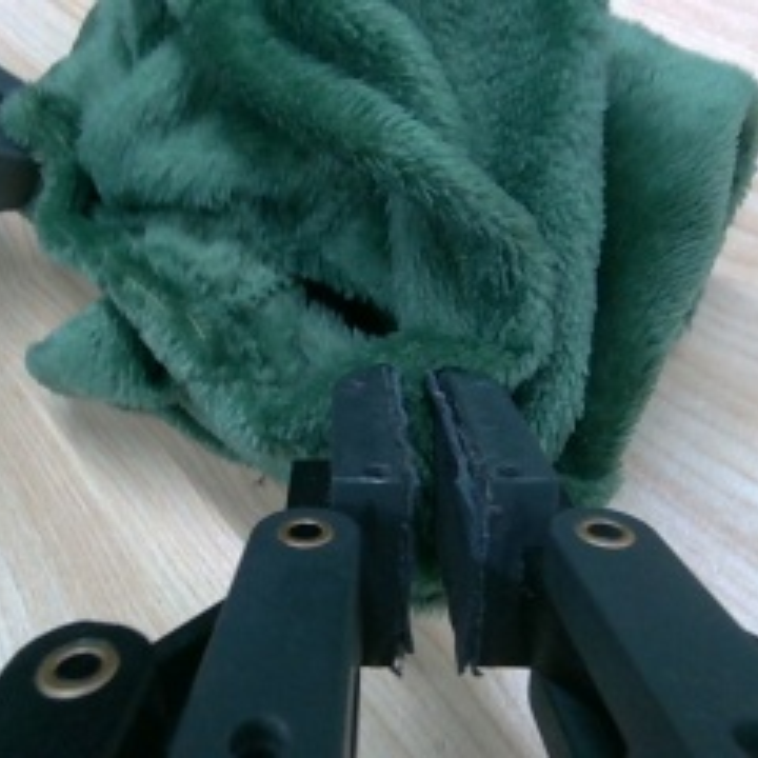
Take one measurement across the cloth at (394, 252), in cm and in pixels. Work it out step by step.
Real size ≈ 12.5 cm
Opposite edges: (52, 252), (715, 252)
Size in the image = 715 − 52 = 663 px
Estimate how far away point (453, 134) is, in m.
0.098
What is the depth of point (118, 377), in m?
0.138
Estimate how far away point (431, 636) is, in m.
0.128
